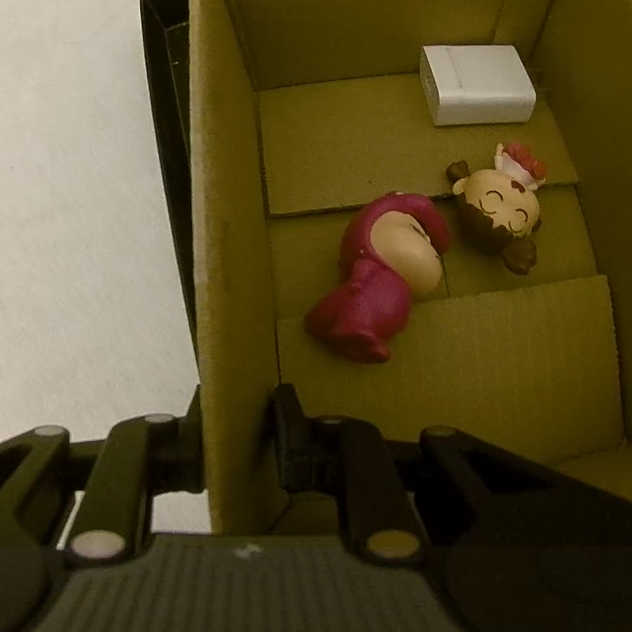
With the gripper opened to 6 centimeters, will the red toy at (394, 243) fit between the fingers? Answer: Yes
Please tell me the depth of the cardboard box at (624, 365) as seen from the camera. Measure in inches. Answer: 6.2 inches
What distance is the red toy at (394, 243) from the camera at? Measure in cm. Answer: 15.3 centimeters
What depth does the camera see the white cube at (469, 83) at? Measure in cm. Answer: 18.1 centimeters
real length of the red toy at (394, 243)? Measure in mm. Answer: 60 millimeters
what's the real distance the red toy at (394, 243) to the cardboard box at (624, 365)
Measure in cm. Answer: 11.3 centimeters
